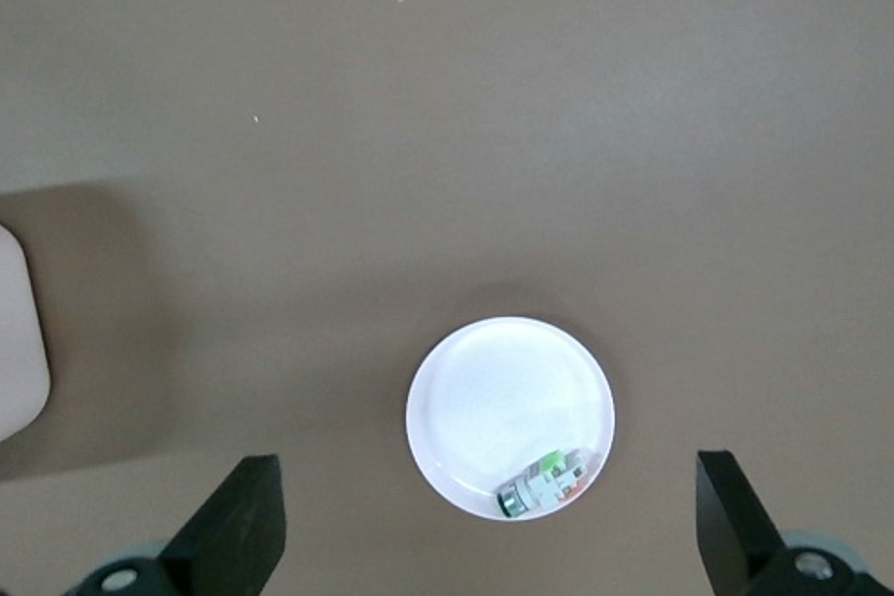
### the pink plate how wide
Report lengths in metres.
0.185 metres.

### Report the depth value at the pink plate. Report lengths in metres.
0.630 metres.

